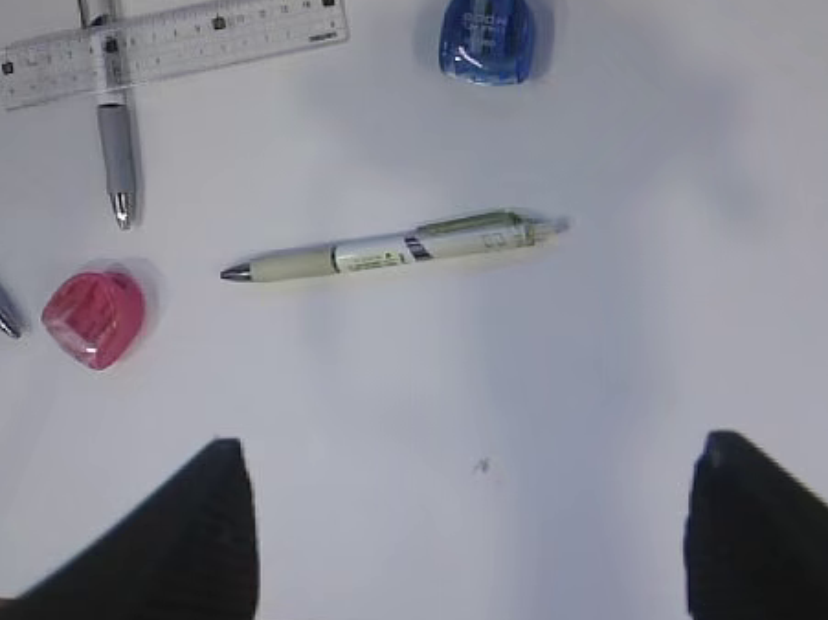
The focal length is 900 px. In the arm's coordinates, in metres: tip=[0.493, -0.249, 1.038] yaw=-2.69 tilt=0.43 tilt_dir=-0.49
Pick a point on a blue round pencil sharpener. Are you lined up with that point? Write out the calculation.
Blue round pencil sharpener: at (489, 30)
Where the gripper would land: (613, 283)
Offset right in the image ~ -0.049 m
Offset up in the image ~ 0.100 m
Image right, in the arm's axes = (cos(yaw), sin(yaw)) = (cos(-2.69), sin(-2.69)) = (-0.900, -0.436)
Image up, in the arm's axes = (-sin(yaw), cos(yaw)) = (0.436, -0.900)
Move = offset right * image right + offset up * image up = -0.049 * (-0.900, -0.436) + 0.100 * (0.436, -0.900) = (0.088, -0.069) m
New position = tip + move = (0.493, -0.249) + (0.088, -0.069) = (0.581, -0.318) m
Length of the move = sqrt(0.088**2 + (-0.069)**2) = 0.112 m
Lined up (within 0.02 m)? 0.112 >= 0.02, so no
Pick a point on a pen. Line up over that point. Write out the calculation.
Pen: at (492, 232)
Where the gripper would land: (613, 283)
Offset right in the image ~ -0.048 m
Offset up in the image ~ 0.021 m
Image right, in the arm's axes = (cos(yaw), sin(yaw)) = (cos(-2.69), sin(-2.69)) = (-0.900, -0.436)
Image up, in the arm's axes = (-sin(yaw), cos(yaw)) = (0.436, -0.900)
Move = offset right * image right + offset up * image up = -0.048 * (-0.900, -0.436) + 0.021 * (0.436, -0.900) = (0.052, 0.002) m
New position = tip + move = (0.493, -0.249) + (0.052, 0.002) = (0.545, -0.247) m
Length of the move = sqrt(0.052**2 + 0.002**2) = 0.052 m
Lined up already (within 0.02 m)? 0.052 >= 0.02, so no
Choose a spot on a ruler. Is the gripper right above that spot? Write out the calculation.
Ruler: at (292, 17)
Where the gripper would land: (613, 283)
Offset right in the image ~ -0.140 m
Offset up in the image ~ 0.113 m
Image right, in the arm's axes = (cos(yaw), sin(yaw)) = (cos(-2.69), sin(-2.69)) = (-0.900, -0.436)
Image up, in the arm's axes = (-sin(yaw), cos(yaw)) = (0.436, -0.900)
Move = offset right * image right + offset up * image up = -0.140 * (-0.900, -0.436) + 0.113 * (0.436, -0.900) = (0.175, -0.041) m
New position = tip + move = (0.493, -0.249) + (0.175, -0.041) = (0.668, -0.290) m
Length of the move = sqrt(0.175**2 + (-0.041)**2) = 0.180 m
Lined up (within 0.02 m)? 0.180 >= 0.02, so no
